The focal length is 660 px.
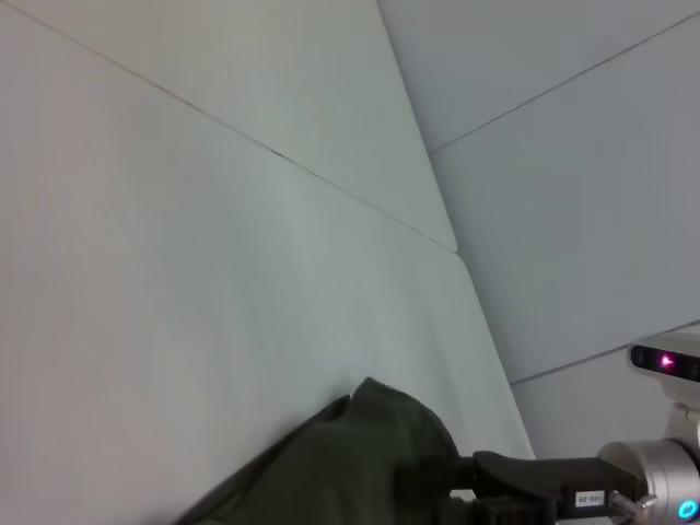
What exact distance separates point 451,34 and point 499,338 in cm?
49.7

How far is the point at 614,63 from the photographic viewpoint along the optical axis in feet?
3.13

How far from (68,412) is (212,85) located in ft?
1.05

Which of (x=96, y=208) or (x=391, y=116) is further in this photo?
(x=391, y=116)

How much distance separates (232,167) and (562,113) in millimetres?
636

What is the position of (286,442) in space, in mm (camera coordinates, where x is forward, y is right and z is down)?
(429, -36, 113)

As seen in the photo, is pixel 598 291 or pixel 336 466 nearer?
pixel 336 466

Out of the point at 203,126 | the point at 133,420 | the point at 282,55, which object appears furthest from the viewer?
the point at 282,55

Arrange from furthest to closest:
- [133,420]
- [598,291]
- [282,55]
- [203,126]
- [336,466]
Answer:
[598,291], [282,55], [203,126], [336,466], [133,420]

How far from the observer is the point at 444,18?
1.09m

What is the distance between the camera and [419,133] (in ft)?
3.51

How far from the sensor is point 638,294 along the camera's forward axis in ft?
2.93

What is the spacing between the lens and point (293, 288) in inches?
20.47

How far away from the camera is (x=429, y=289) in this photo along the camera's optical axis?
2.635 ft

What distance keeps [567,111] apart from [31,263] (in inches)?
33.24

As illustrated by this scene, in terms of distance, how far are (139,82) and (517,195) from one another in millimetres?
673

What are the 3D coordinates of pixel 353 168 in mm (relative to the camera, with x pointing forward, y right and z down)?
(744, 13, -110)

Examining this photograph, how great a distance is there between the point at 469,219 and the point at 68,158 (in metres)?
0.75

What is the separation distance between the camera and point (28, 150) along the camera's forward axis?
34.2cm

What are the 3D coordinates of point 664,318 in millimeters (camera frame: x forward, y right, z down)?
(872, 417, 67)

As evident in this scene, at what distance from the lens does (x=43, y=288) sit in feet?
1.03

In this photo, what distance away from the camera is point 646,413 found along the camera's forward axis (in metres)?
0.87

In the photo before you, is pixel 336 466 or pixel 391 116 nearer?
pixel 336 466
